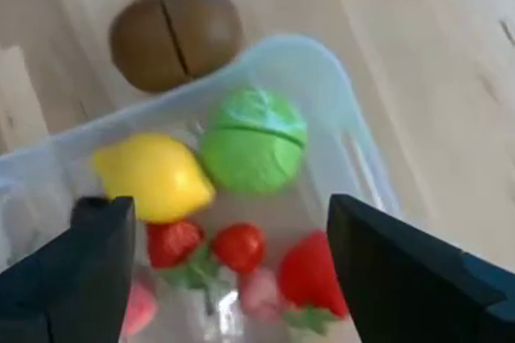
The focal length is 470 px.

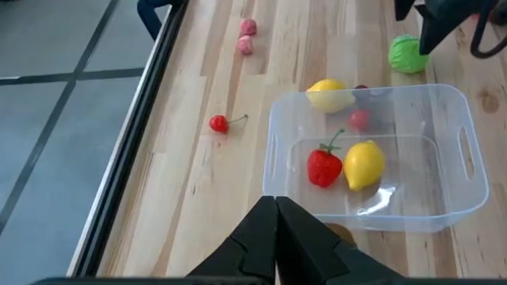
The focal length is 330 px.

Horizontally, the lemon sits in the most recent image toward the right.
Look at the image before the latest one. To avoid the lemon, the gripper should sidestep right.
